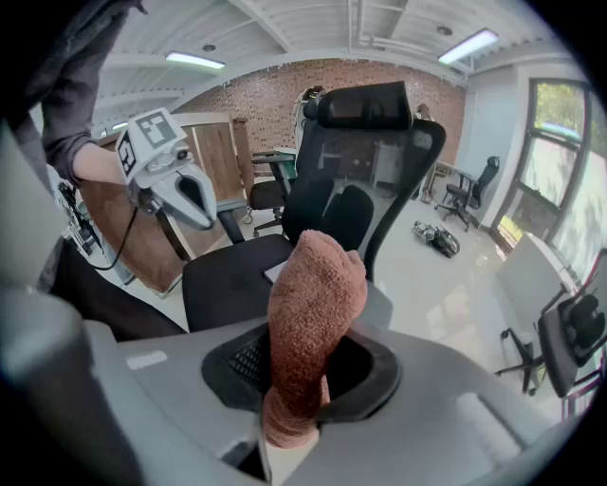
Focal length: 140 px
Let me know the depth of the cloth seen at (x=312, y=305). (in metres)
Approximately 0.07 metres.
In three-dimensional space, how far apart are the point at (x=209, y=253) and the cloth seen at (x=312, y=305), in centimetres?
approx 58 centimetres
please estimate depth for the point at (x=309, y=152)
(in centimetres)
Looks like 55 centimetres.
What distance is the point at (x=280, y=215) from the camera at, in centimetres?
About 135 centimetres from the camera.
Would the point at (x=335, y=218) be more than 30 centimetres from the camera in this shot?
yes
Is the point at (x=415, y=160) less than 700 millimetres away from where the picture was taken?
yes
